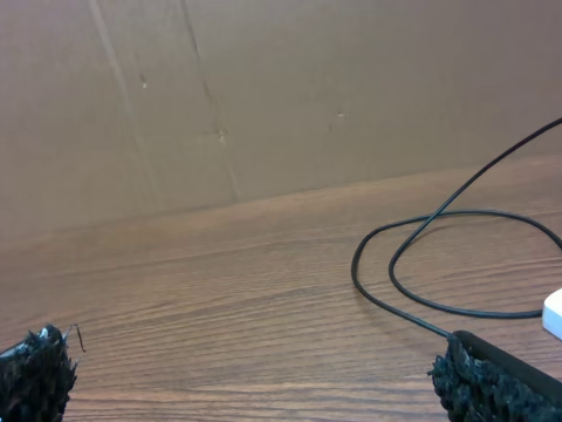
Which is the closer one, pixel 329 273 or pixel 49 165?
pixel 329 273

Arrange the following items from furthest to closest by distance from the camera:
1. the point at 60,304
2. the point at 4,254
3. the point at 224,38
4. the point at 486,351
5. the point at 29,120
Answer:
the point at 4,254
the point at 29,120
the point at 224,38
the point at 60,304
the point at 486,351

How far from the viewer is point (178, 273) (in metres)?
0.488

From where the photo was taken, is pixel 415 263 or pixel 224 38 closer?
pixel 415 263

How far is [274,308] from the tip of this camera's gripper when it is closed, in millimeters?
305

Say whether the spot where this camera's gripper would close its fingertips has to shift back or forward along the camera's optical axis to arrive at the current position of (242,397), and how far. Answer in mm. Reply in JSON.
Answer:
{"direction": "forward", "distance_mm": 208}

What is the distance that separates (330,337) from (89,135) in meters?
0.532

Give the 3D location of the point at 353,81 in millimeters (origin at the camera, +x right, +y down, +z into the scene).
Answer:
(106, -191, 565)

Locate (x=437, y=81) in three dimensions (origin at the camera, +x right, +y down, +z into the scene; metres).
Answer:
(0.224, -0.186, 0.555)

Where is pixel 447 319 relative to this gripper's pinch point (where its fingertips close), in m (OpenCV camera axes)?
(0.148, 0.059, 0.238)

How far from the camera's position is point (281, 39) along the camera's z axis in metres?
0.549

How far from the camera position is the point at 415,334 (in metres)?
0.326

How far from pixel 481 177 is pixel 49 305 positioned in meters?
0.618

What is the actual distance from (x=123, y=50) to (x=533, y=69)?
0.596 meters

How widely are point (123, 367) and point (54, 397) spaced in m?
0.313

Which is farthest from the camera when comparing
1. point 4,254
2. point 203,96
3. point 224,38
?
point 4,254

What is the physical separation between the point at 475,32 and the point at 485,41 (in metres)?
0.019

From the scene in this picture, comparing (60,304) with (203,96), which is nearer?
(60,304)

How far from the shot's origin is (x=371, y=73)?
1.832 ft

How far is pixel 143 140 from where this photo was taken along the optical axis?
63.0cm

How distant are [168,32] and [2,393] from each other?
0.587 m

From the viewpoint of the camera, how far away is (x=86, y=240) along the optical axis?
64.6cm

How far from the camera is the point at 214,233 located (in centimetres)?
56.9

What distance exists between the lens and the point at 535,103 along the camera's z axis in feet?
1.823

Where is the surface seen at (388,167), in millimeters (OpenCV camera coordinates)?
(170, -70, 613)

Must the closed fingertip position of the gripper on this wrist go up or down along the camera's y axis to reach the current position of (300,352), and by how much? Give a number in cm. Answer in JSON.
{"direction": "down", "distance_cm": 8.9}

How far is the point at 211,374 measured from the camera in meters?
0.331
